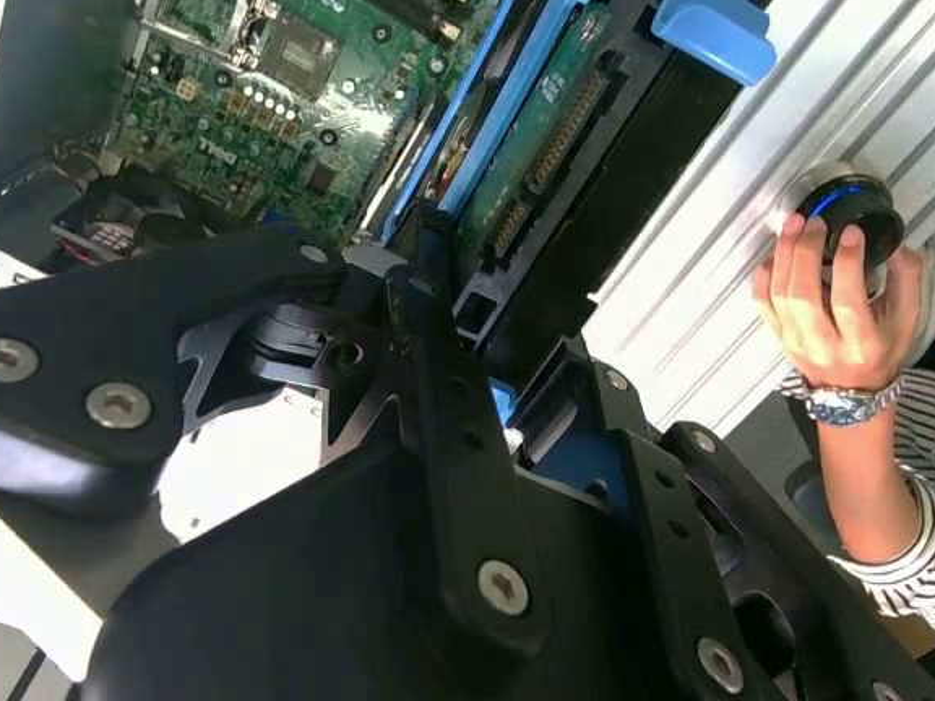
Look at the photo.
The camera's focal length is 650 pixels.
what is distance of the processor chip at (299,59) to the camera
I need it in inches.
about 15.7 inches
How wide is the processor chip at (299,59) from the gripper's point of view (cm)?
about 4.1 centimetres
